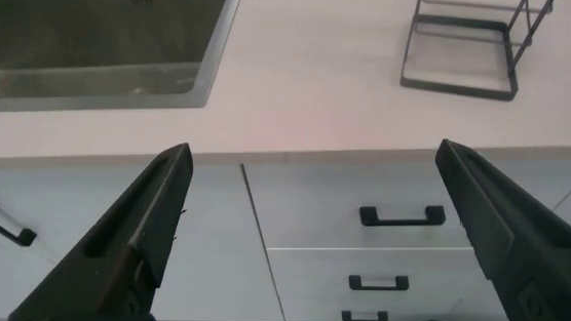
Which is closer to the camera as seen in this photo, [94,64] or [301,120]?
[301,120]

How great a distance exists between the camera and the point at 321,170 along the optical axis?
352 millimetres

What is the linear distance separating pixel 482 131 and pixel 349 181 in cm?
13.9

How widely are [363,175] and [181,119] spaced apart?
7.91 inches

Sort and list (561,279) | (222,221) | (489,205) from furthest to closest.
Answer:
(222,221) → (489,205) → (561,279)

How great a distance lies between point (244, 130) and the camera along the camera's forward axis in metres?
0.337

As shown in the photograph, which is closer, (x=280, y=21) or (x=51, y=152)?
(x=51, y=152)

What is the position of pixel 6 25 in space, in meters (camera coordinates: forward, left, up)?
(0.665, 0.542, 0.264)

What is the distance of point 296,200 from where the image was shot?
0.399m

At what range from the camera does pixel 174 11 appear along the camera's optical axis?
0.632 meters

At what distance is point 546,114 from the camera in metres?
0.337

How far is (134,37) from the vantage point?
0.668 meters

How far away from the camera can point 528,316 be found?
77 millimetres

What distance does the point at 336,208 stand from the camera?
0.411 metres

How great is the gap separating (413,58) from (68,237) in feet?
1.741

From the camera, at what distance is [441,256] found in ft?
1.623

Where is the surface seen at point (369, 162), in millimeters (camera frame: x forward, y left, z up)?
(331, -82, -2)

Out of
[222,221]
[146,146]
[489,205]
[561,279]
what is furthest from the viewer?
[222,221]

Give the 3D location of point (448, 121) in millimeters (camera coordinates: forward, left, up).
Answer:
(333, -163, 39)

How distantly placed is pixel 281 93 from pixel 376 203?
170 mm

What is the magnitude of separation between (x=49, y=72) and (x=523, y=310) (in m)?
0.875

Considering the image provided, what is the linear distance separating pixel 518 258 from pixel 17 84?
89.2 cm

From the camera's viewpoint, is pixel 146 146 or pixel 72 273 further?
pixel 146 146
